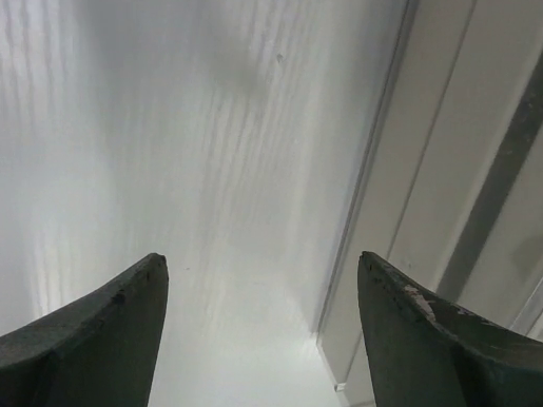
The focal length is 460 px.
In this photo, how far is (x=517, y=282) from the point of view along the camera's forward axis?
141 millimetres

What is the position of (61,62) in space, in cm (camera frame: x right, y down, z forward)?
(-7.2, -4.9, 15.6)

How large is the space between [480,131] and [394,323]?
0.080 metres

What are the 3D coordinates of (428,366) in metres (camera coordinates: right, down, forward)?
(0.029, 0.030, 0.084)

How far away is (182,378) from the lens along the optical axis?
27.9 cm

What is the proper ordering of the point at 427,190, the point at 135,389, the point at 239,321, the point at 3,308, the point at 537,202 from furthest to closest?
the point at 239,321 → the point at 3,308 → the point at 427,190 → the point at 537,202 → the point at 135,389

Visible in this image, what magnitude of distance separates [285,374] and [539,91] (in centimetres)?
24.0

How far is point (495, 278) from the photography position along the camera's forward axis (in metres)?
0.148

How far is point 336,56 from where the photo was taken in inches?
7.19

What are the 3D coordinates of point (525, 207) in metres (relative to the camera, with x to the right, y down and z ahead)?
(0.077, 0.001, 0.138)

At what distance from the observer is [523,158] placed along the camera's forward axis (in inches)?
5.42

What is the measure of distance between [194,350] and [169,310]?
0.039 m

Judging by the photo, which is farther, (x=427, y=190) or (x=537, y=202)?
(x=427, y=190)

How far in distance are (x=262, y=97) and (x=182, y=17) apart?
4.3 cm

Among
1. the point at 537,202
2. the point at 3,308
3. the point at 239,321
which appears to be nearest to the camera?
the point at 537,202

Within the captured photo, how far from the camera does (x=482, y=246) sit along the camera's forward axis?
0.153 m

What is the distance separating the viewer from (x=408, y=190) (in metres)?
0.189

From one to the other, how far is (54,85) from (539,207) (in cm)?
16.3

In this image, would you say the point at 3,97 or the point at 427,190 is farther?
the point at 427,190

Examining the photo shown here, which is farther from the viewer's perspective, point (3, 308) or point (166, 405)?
point (166, 405)

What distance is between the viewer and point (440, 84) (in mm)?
168

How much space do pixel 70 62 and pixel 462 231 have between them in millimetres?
149

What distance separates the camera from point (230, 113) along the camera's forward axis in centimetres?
18.4
